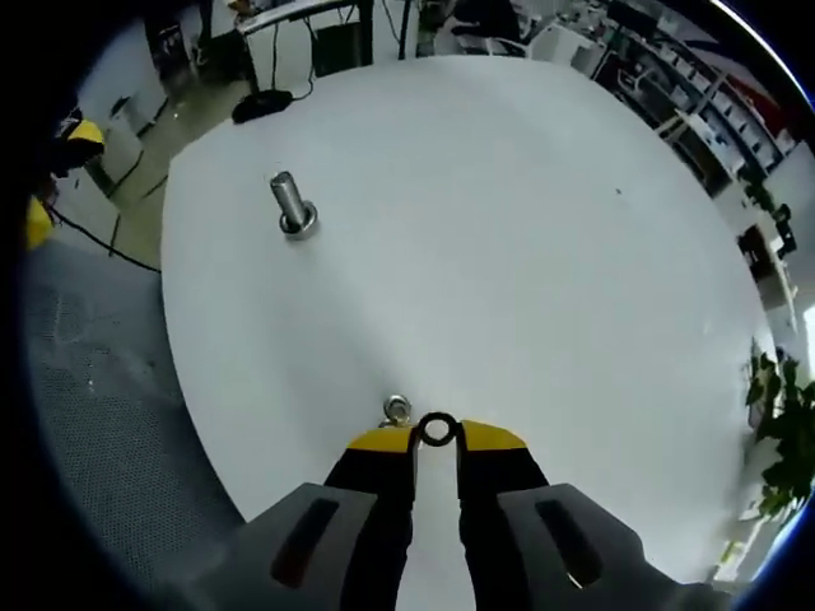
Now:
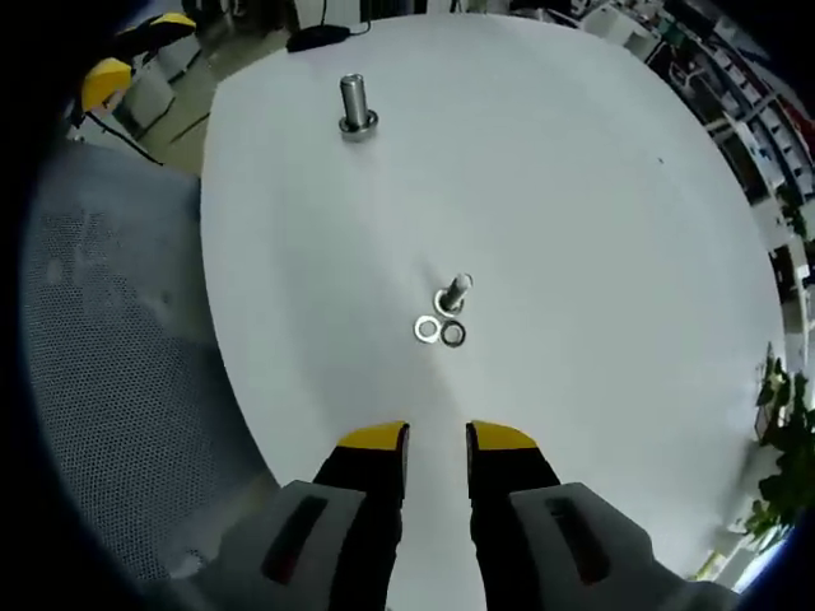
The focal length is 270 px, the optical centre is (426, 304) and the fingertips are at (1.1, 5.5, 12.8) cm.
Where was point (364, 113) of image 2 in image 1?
[303, 210]
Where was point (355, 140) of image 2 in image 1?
[299, 239]
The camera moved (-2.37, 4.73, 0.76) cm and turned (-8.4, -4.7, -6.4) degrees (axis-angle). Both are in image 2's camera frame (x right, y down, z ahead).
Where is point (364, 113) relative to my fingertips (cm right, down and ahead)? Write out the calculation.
In image 1: (303, 210)
Lens distortion: too large to triangulate
Depth by eye: about 18.7 cm
Right of the camera: about -5.4 cm
Down from the camera: about -16.6 cm
Offset = (right, down, depth) - fingertips = (-5.4, -16.6, 18.7) - (1.1, 5.5, 12.8) = (-6.5, -22.1, 5.9) cm
Between the fingers? no
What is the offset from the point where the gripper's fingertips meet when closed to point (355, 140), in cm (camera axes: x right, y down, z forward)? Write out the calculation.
In image 1: (299, 239)
Lens distortion: too large to triangulate
Depth by eye: about 20.9 cm
Right of the camera: about -6.5 cm
Down from the camera: about -15.1 cm
Offset = (right, down, depth) - fingertips = (-6.5, -15.1, 20.9) - (1.1, 5.5, 12.8) = (-7.6, -20.6, 8.1) cm
Between the fingers? no
